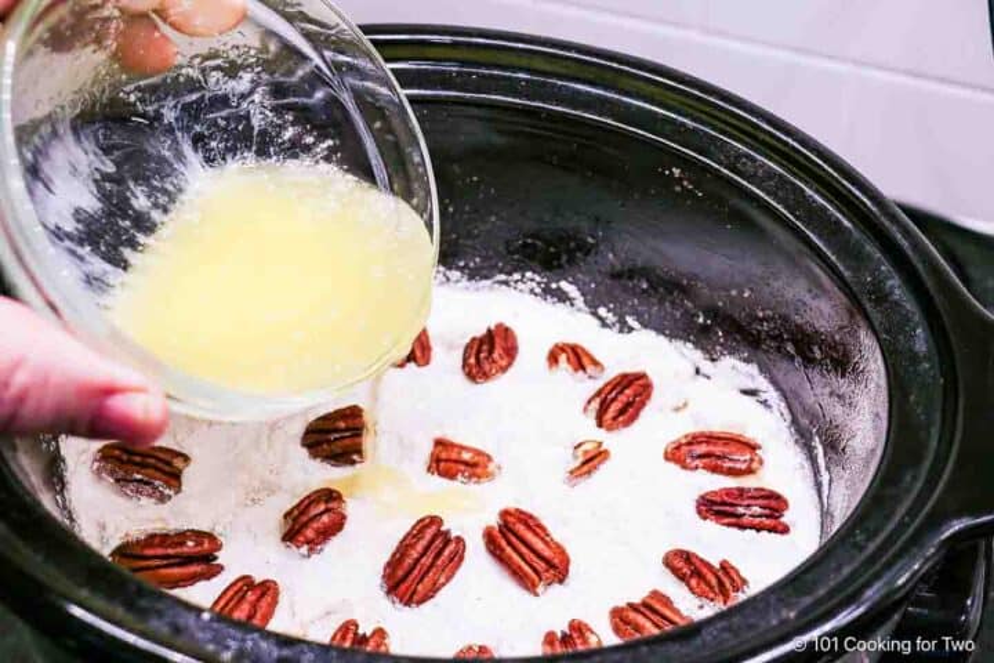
Prompt: I want to know how far the surface at [381, 482] is from the camera. Measure in centimetres. Roughly is fine. Answer in JSON.
Response: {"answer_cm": 60}

Prompt: Please determine how far apart the pecan @ [171, 557] and the surface at [209, 231] are. Measure in centimetres. Roughly is fine. Answer in JSON.
Response: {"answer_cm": 10}

Prompt: Tell me the distance from the camera to the pecan @ [171, 557]. Measure in centimetres. Roughly is fine. Answer in JSON.
Response: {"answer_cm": 56}

Prompt: Would the surface at [238, 72] be more than 90 cm from the camera in this shot? Answer in JSON.
Response: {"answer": false}

Prompt: How far away from the viewer does the surface at [526, 17] sit (centimetres)? Roughly is fine. Answer in JSON.
Response: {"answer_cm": 73}

Prompt: What's the distance from my viewpoint to the surface at [209, 231] (centimetres)? Roughly is fine. Answer in JSON.
Response: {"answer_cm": 54}

Prompt: How much is the distance from the surface at [238, 72] to the surface at [526, 17] (centimetres)? Roughly is fine. Answer in JSON.
Response: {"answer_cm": 18}

